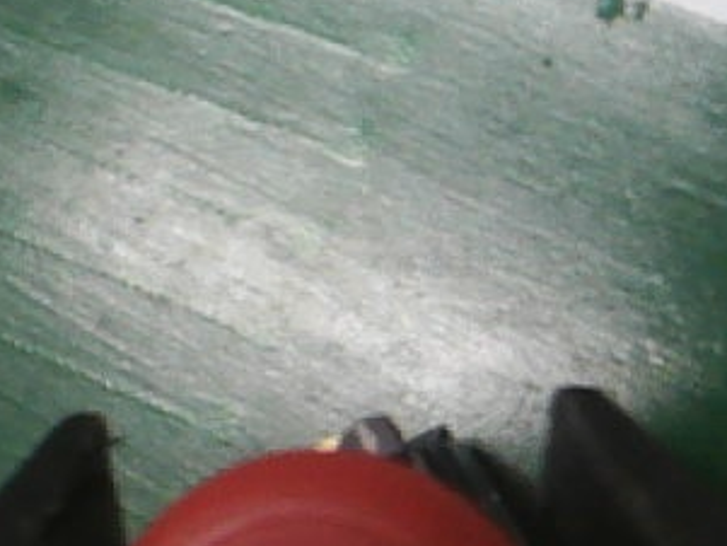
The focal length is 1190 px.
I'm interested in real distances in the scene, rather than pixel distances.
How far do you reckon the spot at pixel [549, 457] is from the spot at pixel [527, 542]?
Roughly 3.8 centimeters.

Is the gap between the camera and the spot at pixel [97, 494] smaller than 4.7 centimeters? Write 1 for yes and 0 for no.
0

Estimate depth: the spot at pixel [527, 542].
Roughly 15.6 centimeters.

